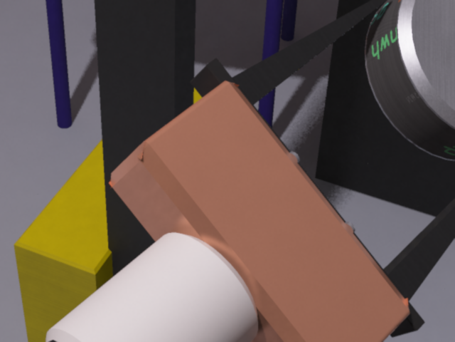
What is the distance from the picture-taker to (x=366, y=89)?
166.0 centimetres

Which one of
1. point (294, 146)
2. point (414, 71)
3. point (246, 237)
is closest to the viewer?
point (246, 237)

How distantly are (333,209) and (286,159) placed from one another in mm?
27

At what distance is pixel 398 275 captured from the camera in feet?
1.31

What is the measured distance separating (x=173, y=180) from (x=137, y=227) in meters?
0.86

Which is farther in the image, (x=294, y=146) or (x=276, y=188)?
(x=294, y=146)

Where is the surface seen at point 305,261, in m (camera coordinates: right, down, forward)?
(0.028, 0.033, 0.366)

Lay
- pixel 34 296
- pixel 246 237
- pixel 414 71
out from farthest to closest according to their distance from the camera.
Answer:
pixel 34 296, pixel 414 71, pixel 246 237

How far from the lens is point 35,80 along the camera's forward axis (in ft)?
6.61

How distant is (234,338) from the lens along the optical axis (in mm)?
350

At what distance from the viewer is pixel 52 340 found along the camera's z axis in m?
0.34

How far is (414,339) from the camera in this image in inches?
61.73

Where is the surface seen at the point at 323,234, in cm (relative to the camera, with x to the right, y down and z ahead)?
(3.6, 2.3, 37.3)

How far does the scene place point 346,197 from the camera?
1799 mm

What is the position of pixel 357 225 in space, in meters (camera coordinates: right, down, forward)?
(0.225, 0.094, 1.748)

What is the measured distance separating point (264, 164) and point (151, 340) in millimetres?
80

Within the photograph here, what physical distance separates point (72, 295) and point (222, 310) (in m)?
0.96

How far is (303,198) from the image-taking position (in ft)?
1.23

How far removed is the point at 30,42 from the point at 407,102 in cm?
176.7

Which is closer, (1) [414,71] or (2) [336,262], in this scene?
(2) [336,262]

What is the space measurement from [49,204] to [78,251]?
0.09 metres

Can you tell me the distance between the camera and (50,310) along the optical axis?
4.341 ft
